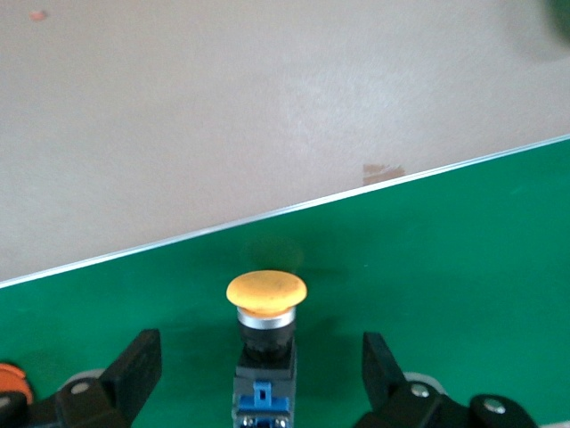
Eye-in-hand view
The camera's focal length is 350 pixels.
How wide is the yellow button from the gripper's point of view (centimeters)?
3.8 centimetres

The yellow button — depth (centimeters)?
15.9 centimetres

